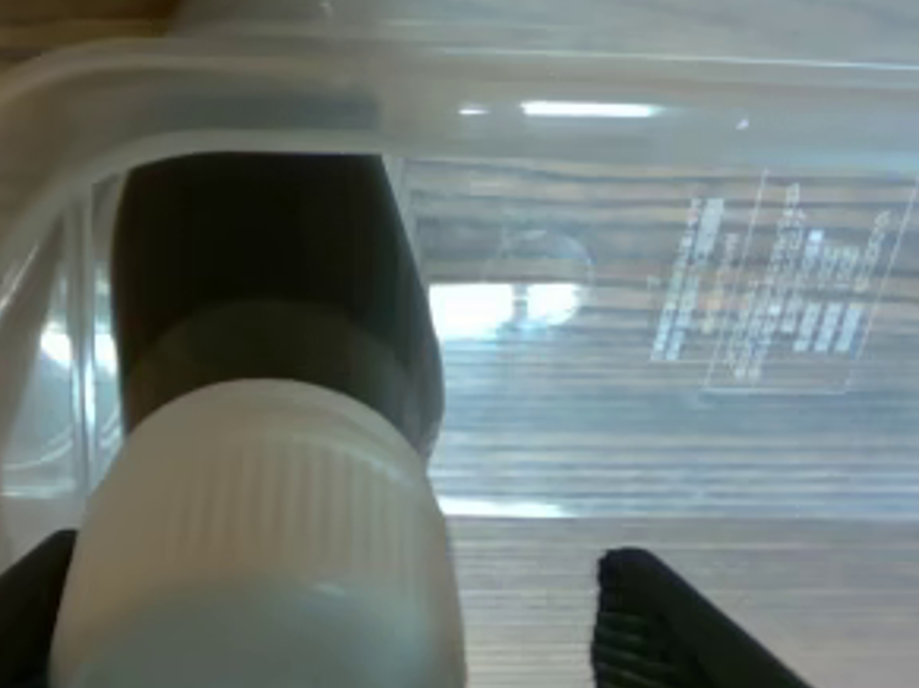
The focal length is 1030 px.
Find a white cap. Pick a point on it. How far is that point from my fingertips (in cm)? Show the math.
Where the fingertips would meet: pixel (341, 587), depth: about 9.5 cm
White cap: pixel (257, 651), depth: about 7.0 cm
Ahead = object depth - fingertip depth = 7.0 - 9.5 = -2.5 cm
Right of the fingertips: about -0.5 cm
Down from the fingertips: about -0.5 cm
Total distance = sqrt(ahead^2 + right^2 + down^2) = sqrt((-2.5)^2 + (-0.5)^2 + (-0.5)^2) = 2.6 cm
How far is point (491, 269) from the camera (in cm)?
18.8
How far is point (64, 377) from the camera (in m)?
0.193
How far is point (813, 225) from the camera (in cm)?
18.7
